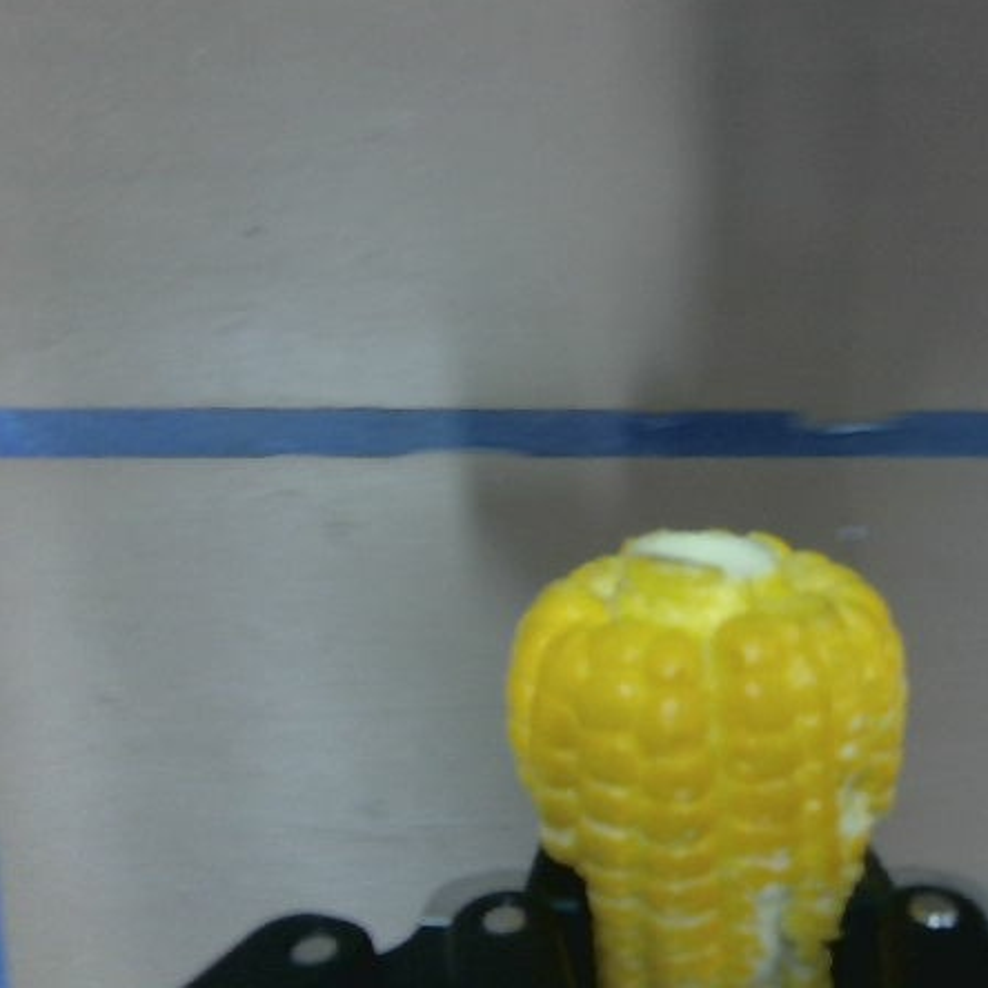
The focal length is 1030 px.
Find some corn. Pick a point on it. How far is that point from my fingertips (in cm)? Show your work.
Where the fingertips would meet: at (689, 828), depth ≈ 16.0 cm
Corn: at (708, 677), depth ≈ 10.8 cm
Forward = object depth - fingertip depth = 10.8 - 16.0 = -5.2 cm
Right of the fingertips ≈ -0.2 cm
Down from the fingertips ≈ -3.4 cm
Straight-line distance = √(forward² + right² + down²) = √((-5.2)² + (-0.2)² + (-3.4)²) = 6.2 cm
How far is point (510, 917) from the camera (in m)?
0.110
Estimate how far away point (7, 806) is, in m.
0.224
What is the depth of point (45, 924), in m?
0.231
